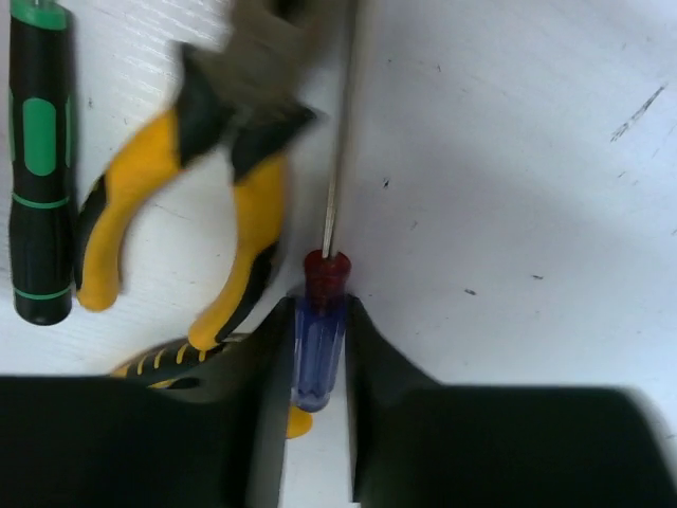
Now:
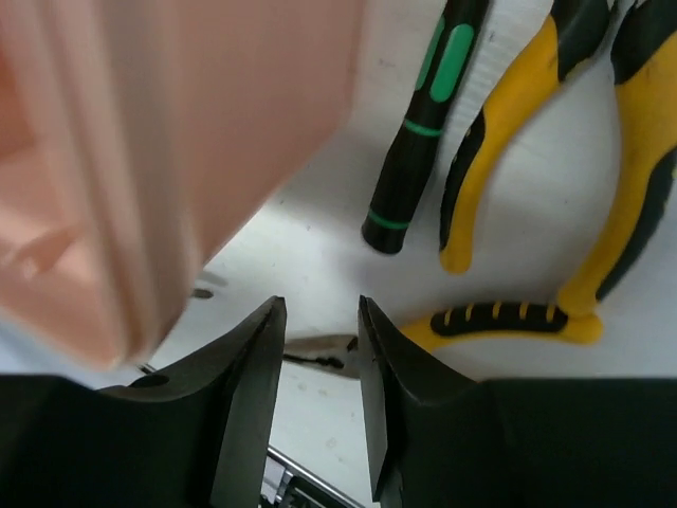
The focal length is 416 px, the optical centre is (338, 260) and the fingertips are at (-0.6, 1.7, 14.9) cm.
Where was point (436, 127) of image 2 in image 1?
[55, 198]
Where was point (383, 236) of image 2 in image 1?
[37, 309]
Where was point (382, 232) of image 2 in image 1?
[35, 305]
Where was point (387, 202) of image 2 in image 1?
[25, 278]
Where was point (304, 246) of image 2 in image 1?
out of view
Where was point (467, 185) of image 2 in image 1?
[95, 244]
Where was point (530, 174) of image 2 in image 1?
[174, 232]
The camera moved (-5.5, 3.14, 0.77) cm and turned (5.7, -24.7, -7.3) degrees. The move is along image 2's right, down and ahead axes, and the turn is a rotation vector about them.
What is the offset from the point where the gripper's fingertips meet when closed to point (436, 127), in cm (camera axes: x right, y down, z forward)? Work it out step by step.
Match in image 1: (55, 198)
Lens distortion: small
Corrected for the turn = (55, 198) rotated by (-5.7, 24.7, 7.3) degrees = (275, 228)
Disparity in x = 275 - 436 = -161 px
Pixels from centre = 275 - 338 = -63 px
Depth = (focal length * move right - pixels from centre * move ahead) / disparity = (416 * (-5.5) - (-63) * 0.77) / (-161) = (-2288 - (-48.51)) / (-161) = -2239.49 / (-161) = 13.9 cm
Right of the camera = (x - centre x) * depth / focal length = (436 - 338) * 13.9 / 416 = 3.3 cm
Down from the camera = (y - centre y) * depth / focal length = (127 - 260) * 13.9 / 416 = -4.4 cm
Offset = (right, down, depth) - fingertips = (3.3, -4.4, 13.9) - (-0.6, 1.7, 14.9) = (3.9, -6.1, -1.0) cm
Between the fingers? no
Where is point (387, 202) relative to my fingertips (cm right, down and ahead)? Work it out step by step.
Match in image 1: (25, 278)
Lens distortion: small
Corrected for the turn = (25, 278) rotated by (-5.7, 24.7, 7.3) degrees = (244, 290)
Disparity in x = 244 - 387 = -143 px
Pixels from centre = 244 - 338 = -94 px
Depth = (focal length * move right - pixels from centre * move ahead) / disparity = (416 * (-5.5) - (-94) * 0.77) / (-143) = (-2288 - (-72.38)) / (-143) = -2215.62 / (-143) = 15.5 cm
Right of the camera = (x - centre x) * depth / focal length = (387 - 338) * 15.5 / 416 = 1.8 cm
Down from the camera = (y - centre y) * depth / focal length = (202 - 260) * 15.5 / 416 = -2.2 cm
Offset = (right, down, depth) - fingertips = (1.8, -2.2, 15.5) - (-0.6, 1.7, 14.9) = (2.4, -3.9, 0.6) cm
Between the fingers? no
